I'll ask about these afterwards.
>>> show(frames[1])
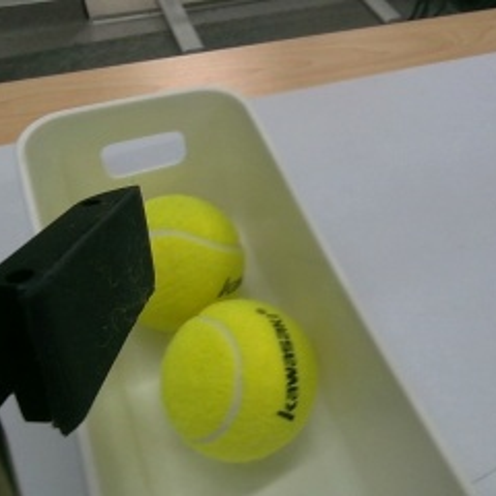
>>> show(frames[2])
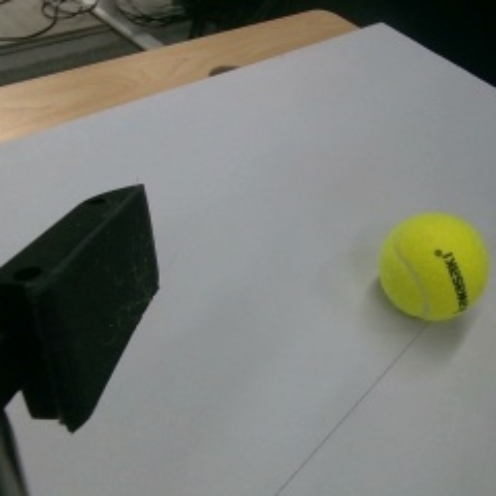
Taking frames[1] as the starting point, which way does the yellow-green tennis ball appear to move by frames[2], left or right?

right

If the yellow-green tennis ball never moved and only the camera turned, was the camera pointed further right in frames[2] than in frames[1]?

no

